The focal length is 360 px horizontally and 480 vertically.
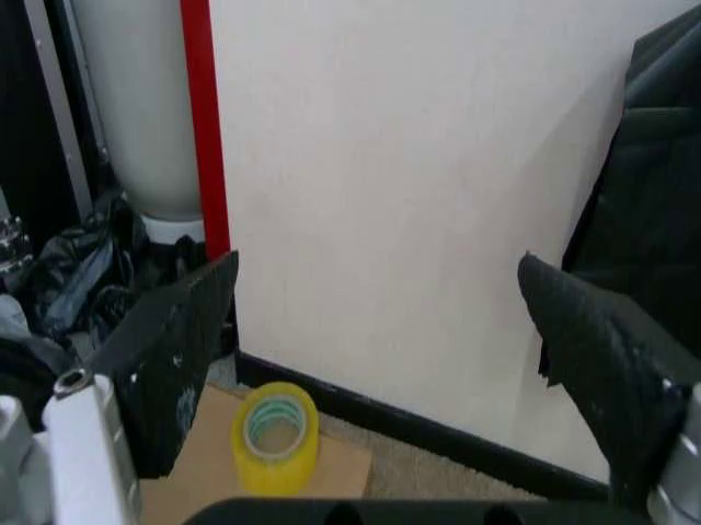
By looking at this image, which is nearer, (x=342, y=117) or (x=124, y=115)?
(x=342, y=117)

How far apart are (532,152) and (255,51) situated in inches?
13.90

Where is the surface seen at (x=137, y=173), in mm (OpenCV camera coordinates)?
(-493, -167, 817)

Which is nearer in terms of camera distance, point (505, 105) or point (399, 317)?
point (505, 105)

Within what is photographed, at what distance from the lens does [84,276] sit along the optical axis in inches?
29.08

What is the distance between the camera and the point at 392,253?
498mm

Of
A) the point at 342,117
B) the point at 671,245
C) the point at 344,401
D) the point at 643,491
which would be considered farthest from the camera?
the point at 344,401

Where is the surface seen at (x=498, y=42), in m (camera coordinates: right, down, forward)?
(0.158, -0.180, 0.372)

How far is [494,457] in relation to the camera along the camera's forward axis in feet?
1.846

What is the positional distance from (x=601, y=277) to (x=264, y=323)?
49.1 centimetres

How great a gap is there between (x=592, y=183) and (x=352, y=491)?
0.416m

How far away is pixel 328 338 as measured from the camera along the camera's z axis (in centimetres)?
59.1

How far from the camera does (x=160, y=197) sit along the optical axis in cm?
84.1

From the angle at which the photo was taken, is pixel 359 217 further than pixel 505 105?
Yes

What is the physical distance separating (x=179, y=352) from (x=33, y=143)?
87.3cm

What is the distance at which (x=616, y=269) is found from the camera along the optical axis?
0.365m

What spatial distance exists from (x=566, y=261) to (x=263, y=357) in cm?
49.7

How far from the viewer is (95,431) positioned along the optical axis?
0.062 meters

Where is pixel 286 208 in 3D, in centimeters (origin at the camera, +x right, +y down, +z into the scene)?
(-9.4, -6.7, 52.8)

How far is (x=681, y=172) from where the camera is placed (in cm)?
32.2

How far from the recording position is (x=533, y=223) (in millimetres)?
425

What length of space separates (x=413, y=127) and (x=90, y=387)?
41.1cm

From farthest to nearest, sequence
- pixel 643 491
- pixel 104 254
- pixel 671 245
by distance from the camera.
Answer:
pixel 104 254 → pixel 671 245 → pixel 643 491
